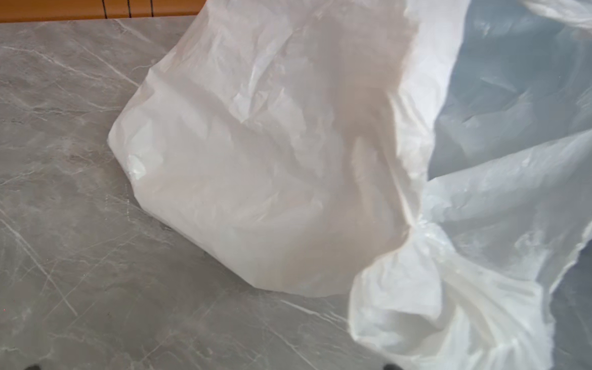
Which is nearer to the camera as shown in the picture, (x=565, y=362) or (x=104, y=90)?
(x=565, y=362)

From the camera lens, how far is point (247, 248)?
0.231 m

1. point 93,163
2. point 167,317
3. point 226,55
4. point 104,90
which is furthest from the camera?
point 104,90

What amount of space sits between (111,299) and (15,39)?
14.98 inches

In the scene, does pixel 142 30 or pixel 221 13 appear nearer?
pixel 221 13

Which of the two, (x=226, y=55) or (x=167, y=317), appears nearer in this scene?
(x=226, y=55)

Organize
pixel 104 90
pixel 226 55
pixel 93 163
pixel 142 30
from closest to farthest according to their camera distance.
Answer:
pixel 226 55 → pixel 93 163 → pixel 104 90 → pixel 142 30

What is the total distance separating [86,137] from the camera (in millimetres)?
329

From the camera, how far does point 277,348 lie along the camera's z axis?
0.866 feet

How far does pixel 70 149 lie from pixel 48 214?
0.076m

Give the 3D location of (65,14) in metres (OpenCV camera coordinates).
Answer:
(-0.350, -0.246, 0.459)

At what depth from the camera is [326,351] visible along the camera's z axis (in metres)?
0.274

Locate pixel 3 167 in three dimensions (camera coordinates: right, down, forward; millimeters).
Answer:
(-289, -17, 283)

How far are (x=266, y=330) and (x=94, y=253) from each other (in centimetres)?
15.7

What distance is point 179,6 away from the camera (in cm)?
52.4

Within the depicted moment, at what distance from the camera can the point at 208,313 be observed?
26.4 centimetres

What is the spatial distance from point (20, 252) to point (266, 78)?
24.5 cm

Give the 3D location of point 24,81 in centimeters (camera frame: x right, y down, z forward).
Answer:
(-32.6, -11.8, 35.1)

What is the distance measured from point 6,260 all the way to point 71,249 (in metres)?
0.053

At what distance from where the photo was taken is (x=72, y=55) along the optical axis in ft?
1.297

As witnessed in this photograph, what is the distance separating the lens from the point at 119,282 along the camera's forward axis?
0.255 m

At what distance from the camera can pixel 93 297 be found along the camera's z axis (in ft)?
0.798

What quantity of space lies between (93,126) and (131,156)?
0.382ft
